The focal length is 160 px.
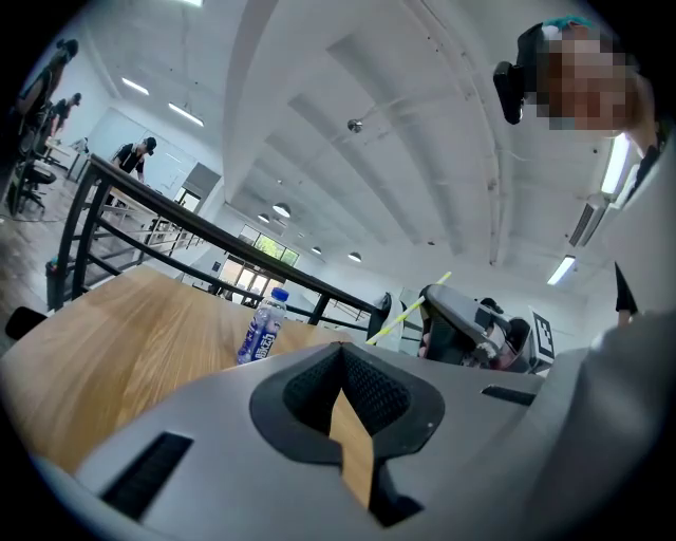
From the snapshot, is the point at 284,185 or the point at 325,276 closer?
the point at 284,185

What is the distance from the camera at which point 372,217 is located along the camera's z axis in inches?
205.52

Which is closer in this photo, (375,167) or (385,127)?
(385,127)

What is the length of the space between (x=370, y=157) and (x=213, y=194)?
14.813ft

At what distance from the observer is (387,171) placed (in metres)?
3.27

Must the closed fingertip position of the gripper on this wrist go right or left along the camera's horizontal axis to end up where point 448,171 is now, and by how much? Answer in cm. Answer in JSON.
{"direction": "right", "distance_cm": 213.9}

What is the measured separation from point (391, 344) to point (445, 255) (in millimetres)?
5533

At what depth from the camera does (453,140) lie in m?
1.88

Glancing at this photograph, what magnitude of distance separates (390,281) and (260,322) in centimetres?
707.9

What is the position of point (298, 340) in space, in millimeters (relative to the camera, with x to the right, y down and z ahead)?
(-181, 313, 646)

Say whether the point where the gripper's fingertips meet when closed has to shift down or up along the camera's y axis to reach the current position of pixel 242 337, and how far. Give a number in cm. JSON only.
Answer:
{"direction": "down", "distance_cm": 16.3}

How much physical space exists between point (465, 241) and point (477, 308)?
214.73 inches

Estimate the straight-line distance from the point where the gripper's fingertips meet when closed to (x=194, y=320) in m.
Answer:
0.50

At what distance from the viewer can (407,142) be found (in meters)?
2.32

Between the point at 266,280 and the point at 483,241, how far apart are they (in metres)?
8.36

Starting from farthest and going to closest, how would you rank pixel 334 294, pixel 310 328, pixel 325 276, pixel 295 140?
pixel 325 276, pixel 295 140, pixel 334 294, pixel 310 328

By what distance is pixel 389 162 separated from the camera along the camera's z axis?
3002mm

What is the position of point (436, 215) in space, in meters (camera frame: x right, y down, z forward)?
(2.585, -1.443, 3.779)

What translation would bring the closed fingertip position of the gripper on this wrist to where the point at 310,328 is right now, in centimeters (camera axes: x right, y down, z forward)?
(-18.3, 29.3, 77.9)

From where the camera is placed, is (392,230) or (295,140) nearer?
(295,140)

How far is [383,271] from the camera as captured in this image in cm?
686.6

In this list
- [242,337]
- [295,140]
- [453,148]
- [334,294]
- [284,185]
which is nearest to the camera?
[242,337]

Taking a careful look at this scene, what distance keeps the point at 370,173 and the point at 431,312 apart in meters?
4.21

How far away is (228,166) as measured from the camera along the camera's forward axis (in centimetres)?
282.8

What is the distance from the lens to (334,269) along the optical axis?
7.27 m

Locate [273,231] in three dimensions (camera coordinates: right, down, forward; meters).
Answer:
(-3.176, -1.751, 7.131)

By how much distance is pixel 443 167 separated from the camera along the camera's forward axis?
8.177ft
